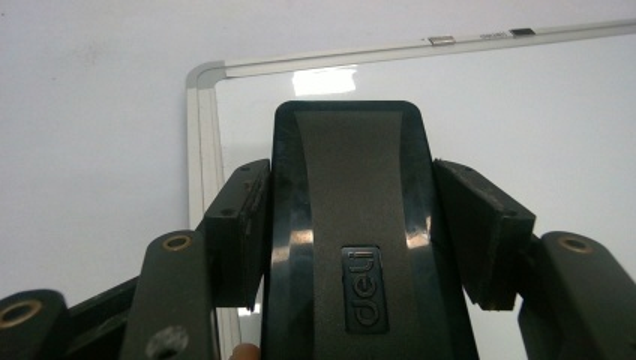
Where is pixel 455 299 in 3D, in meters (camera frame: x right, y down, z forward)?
(0.032, 0.028, 0.076)

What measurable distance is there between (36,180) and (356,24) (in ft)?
0.80

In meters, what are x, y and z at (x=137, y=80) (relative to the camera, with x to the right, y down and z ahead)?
(-0.122, -0.067, 0.218)

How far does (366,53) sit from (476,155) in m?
0.10

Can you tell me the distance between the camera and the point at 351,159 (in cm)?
9.7

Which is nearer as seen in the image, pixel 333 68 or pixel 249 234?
pixel 249 234

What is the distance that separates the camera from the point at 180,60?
0.23 meters

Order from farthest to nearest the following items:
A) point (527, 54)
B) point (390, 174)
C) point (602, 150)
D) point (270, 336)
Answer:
point (527, 54) > point (602, 150) > point (390, 174) > point (270, 336)

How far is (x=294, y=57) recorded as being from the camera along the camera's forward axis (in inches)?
8.67

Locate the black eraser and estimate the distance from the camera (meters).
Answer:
(348, 225), 0.084 meters

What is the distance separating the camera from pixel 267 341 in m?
0.07

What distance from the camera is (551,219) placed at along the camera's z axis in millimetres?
165

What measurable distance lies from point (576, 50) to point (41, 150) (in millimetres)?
373

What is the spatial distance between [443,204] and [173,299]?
7.2cm

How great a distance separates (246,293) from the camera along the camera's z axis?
0.07m

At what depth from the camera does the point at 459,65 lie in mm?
228

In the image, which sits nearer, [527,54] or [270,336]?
[270,336]

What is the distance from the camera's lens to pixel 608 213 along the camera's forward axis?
168 millimetres
